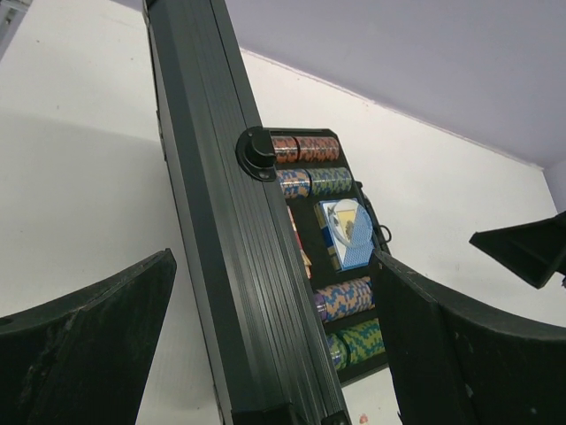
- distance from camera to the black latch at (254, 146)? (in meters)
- Around 0.178 m.
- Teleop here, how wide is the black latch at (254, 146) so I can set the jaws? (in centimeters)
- About 1.9 cm.
